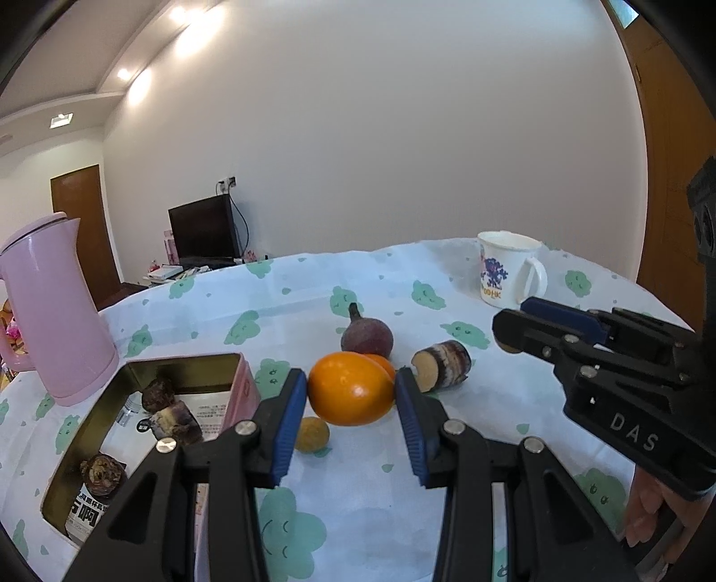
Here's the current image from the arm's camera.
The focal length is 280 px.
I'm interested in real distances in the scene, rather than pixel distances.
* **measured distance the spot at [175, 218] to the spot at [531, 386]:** 2.32 m
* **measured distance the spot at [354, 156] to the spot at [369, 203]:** 0.26 m
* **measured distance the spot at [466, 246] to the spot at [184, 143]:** 2.27 m
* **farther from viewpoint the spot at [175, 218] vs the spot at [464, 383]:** The spot at [175, 218]
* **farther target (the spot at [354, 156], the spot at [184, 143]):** The spot at [184, 143]
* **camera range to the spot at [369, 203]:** 1.32 m
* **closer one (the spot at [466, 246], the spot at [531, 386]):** The spot at [531, 386]
